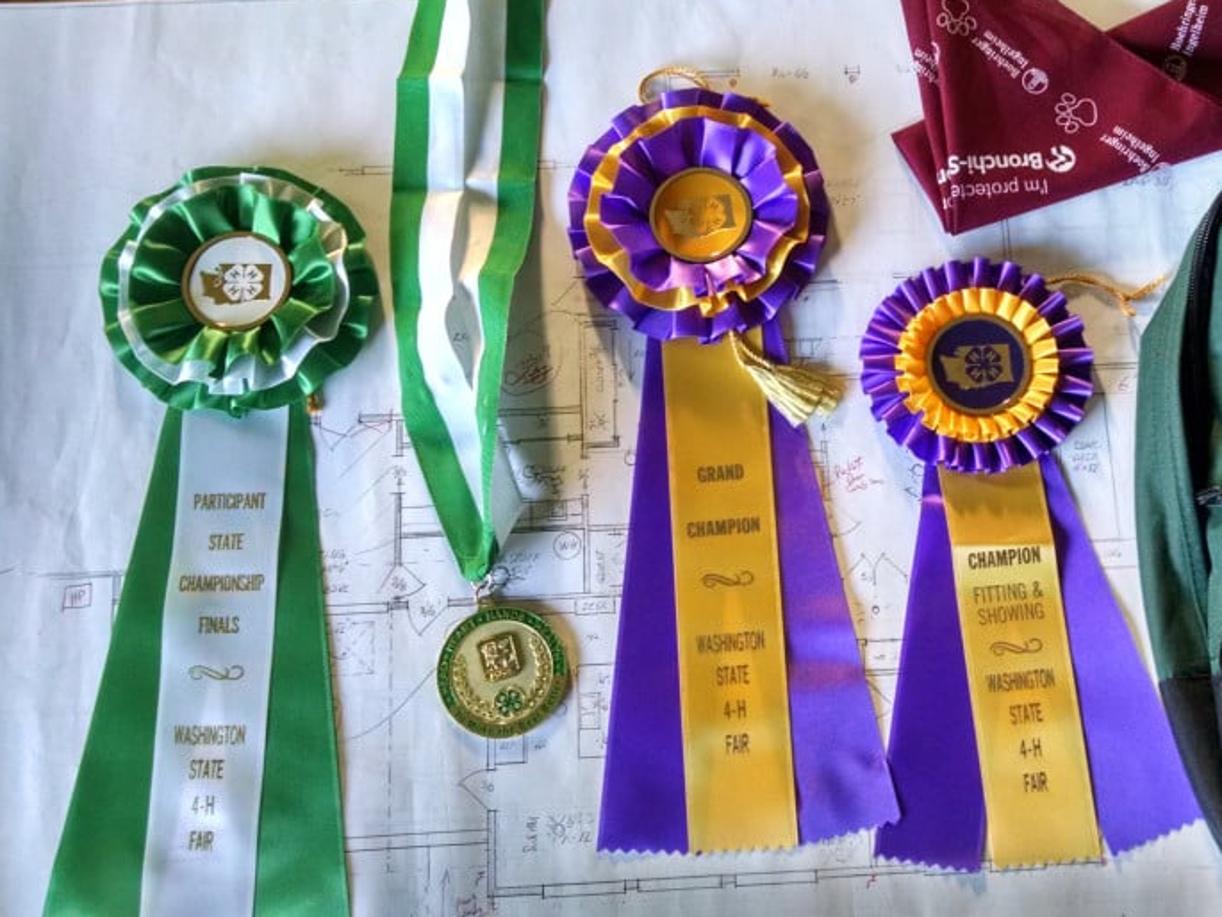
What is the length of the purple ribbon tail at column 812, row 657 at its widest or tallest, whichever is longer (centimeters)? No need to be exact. around 23 cm
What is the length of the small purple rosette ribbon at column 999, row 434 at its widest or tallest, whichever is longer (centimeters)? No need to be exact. around 28 cm
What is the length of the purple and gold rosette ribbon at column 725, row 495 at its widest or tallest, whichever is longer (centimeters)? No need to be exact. around 35 cm
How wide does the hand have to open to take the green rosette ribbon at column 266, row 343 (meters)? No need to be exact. Looks like 0.12 m.
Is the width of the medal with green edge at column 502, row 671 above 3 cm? yes
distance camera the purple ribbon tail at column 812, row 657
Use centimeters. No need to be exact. Approximately 69 cm.
